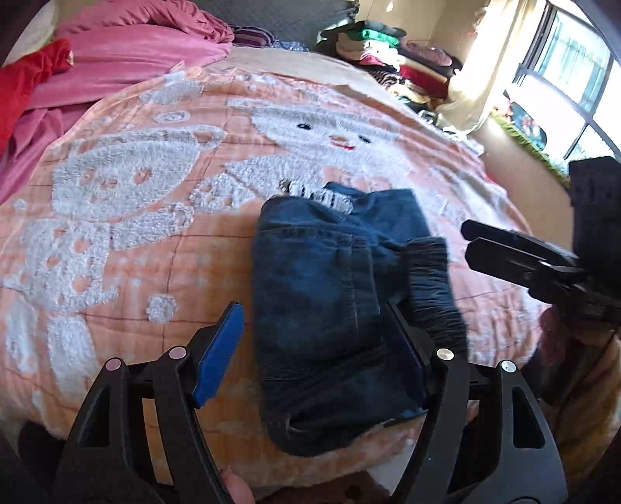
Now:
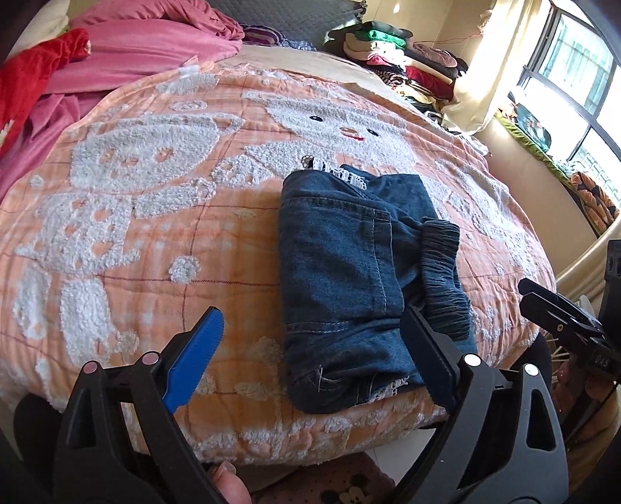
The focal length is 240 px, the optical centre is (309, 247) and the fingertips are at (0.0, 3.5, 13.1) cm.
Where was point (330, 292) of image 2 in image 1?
[299, 335]
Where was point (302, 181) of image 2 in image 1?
[275, 210]
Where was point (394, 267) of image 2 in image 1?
[376, 293]
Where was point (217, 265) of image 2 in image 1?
[193, 304]
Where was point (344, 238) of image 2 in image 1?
[317, 271]
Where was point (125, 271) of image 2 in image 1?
[105, 310]
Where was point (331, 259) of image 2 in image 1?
[300, 298]
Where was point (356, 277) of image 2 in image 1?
[328, 314]
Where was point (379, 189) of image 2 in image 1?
[367, 208]
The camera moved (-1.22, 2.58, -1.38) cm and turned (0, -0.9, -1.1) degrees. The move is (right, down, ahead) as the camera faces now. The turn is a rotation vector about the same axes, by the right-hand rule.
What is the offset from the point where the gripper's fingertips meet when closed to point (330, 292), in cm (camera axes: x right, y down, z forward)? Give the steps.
Match in image 1: (299, 335)
Lens distortion: too large to triangulate
Estimated depth ≈ 13.8 cm
Right of the camera = (x - centre x) × depth / focal length = (330 - 309) × 13.8 / 240 = 1.2 cm
Down from the camera = (y - centre y) × depth / focal length = (292 - 247) × 13.8 / 240 = 2.6 cm
Offset = (right, down, depth) - fingertips = (1.2, 2.6, 13.8) - (0.0, 3.5, 13.1) = (1.2, -0.9, 0.7) cm
Between the fingers? maybe
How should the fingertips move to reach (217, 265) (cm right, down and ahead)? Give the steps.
Match in image 1: (193, 304)
Lens distortion: too large to triangulate
Estimated depth ≈ 17.0 cm
Right of the camera ≈ -6.9 cm
Down from the camera ≈ 1.3 cm
Offset = (right, down, depth) - fingertips = (-6.9, 1.3, 17.0) - (0.0, 3.5, 13.1) = (-6.9, -2.2, 3.9) cm
Between the fingers? no
